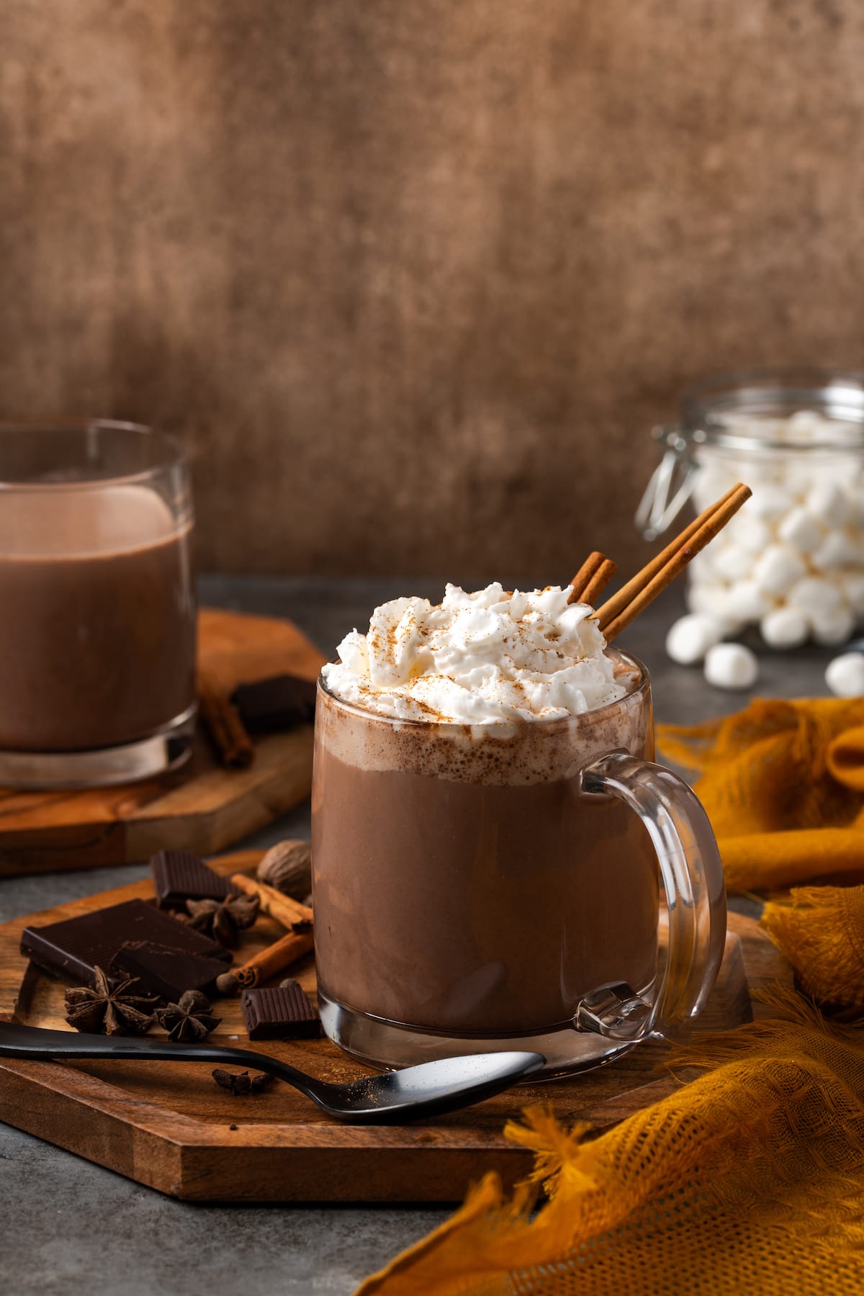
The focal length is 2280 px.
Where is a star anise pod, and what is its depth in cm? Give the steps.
Position in the image: (110, 1007)
Opposite edges: (66, 1002), (152, 1012)
Span in pixels = √((152 - 66)² + (1012 - 1002)²) = 87 px
Physical span ≈ 2.3 cm
Depth = focal length × physical span / span in pixels = 2280 × 2.3 / 87 = 60.3 cm
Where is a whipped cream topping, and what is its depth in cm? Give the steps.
Position in the image: (478, 657)
Opposite edges: (325, 667), (605, 654)
Span in pixels = √((605 - 325)² + (667 - 654)²) = 280 px
Physical span ≈ 7.1 cm
Depth = focal length × physical span / span in pixels = 2280 × 7.1 / 280 = 57.8 cm
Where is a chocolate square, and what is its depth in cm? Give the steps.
Position in the image: (106, 939)
Opposite edges: (21, 949), (228, 952)
Span in pixels = √((228 - 21)² + (952 - 949)²) = 207 px
Physical span ≈ 5.9 cm
Depth = focal length × physical span / span in pixels = 2280 × 5.9 / 207 = 65.0 cm
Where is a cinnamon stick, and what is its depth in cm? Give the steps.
Position in the image: (669, 563)
Opposite edges: (601, 628), (747, 486)
Span in pixels = √((747 - 601)² + (628 - 486)²) = 204 px
Physical span ≈ 5.6 cm
Depth = focal length × physical span / span in pixels = 2280 × 5.6 / 204 = 62.6 cm
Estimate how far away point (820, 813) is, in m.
0.76
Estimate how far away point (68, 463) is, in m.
0.82
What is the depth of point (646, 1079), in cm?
58.6
